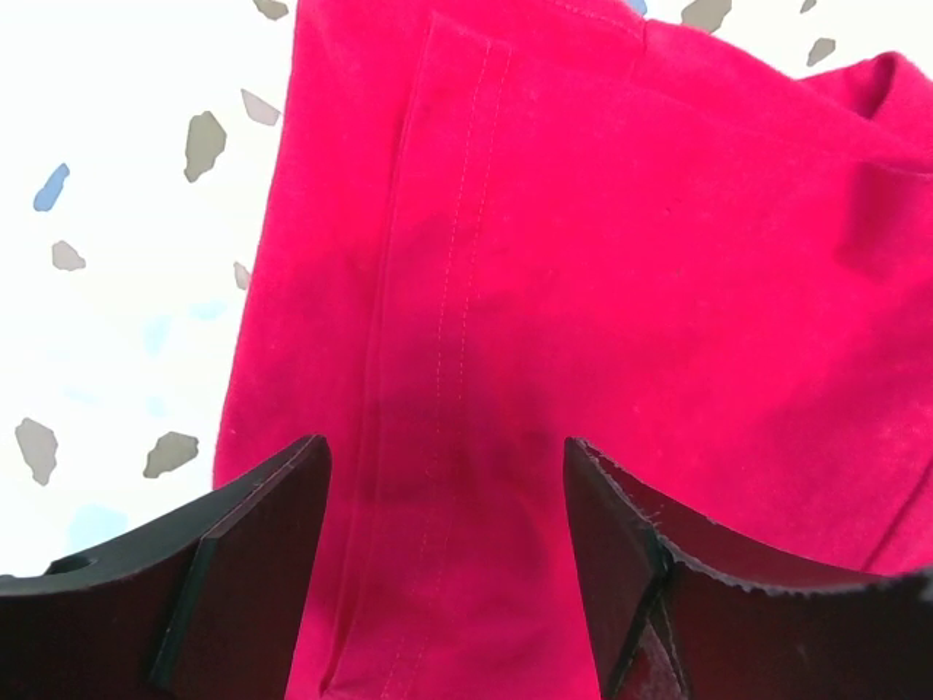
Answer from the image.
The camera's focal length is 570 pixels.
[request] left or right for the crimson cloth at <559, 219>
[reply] right
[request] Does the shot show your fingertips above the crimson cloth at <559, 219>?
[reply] no
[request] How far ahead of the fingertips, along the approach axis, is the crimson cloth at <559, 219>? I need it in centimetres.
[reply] 5.3 cm
